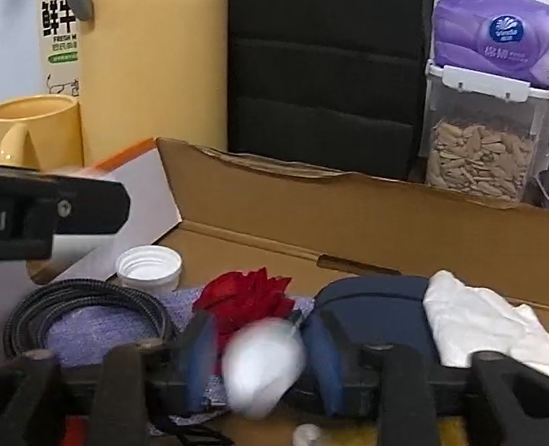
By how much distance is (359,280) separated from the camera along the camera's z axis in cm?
24.9

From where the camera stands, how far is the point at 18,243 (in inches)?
4.10

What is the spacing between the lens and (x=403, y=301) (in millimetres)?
217

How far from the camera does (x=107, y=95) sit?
0.397 meters

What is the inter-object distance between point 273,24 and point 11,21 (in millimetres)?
547

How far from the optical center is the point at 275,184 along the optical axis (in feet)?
1.111

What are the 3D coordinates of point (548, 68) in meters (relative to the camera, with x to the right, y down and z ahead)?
(0.224, -0.124, 0.353)

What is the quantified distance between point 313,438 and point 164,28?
1.067 ft

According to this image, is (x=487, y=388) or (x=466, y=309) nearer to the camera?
(x=487, y=388)

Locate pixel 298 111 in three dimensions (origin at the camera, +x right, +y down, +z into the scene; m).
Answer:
(0.024, -0.111, 0.493)

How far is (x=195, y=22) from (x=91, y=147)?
14.6 centimetres

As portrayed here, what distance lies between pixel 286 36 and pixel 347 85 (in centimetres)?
7.9

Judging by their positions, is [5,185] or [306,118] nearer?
[5,185]

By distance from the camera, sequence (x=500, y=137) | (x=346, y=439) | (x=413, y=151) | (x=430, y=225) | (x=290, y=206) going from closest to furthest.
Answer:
1. (x=346, y=439)
2. (x=430, y=225)
3. (x=290, y=206)
4. (x=500, y=137)
5. (x=413, y=151)

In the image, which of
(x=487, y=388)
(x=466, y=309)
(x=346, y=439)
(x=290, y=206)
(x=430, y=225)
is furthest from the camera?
(x=290, y=206)

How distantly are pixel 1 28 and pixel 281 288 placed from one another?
0.796m

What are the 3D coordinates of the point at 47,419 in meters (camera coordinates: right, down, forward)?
(-0.038, 0.033, 0.074)

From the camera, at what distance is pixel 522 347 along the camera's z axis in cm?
15.7

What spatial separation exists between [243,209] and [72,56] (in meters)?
0.306

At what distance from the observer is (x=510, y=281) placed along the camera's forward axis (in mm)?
301

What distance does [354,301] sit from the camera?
0.221 metres

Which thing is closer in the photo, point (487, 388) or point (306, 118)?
point (487, 388)

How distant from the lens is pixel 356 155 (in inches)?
19.08
